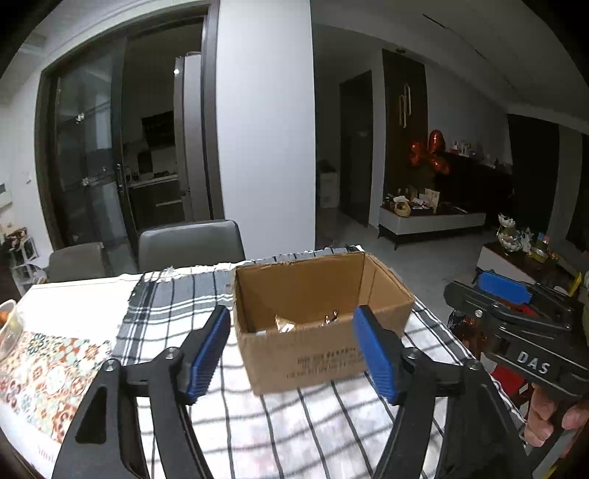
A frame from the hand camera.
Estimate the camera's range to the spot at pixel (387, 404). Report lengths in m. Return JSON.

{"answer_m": 0.3}

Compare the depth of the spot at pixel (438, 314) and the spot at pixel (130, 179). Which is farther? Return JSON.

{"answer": "spot at pixel (130, 179)"}

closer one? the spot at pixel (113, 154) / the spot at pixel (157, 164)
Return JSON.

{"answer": "spot at pixel (113, 154)"}

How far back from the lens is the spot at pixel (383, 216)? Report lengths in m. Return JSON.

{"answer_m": 2.4}

